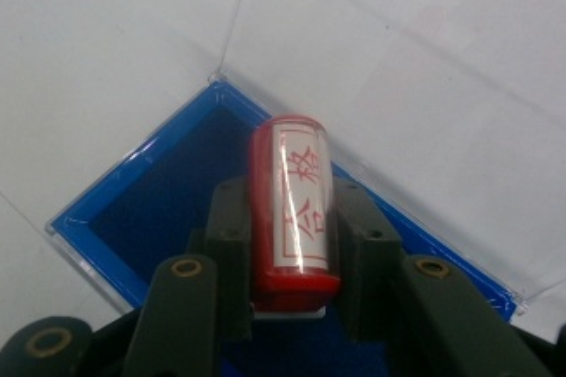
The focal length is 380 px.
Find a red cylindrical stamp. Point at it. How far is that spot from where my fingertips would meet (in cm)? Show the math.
Where the fingertips would meet: pixel (281, 210), depth: about 11.2 cm
Red cylindrical stamp: pixel (291, 192), depth: about 8.7 cm
Forward = object depth - fingertip depth = 8.7 - 11.2 = -2.5 cm
Right of the fingertips: about 0.0 cm
Down from the fingertips: about -0.5 cm
Total distance = sqrt(forward^2 + right^2 + down^2) = sqrt((-2.5)^2 + 0.0^2 + (-0.5)^2) = 2.5 cm
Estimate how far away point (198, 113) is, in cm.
14.4
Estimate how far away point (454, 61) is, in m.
0.18
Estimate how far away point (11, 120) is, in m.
0.16
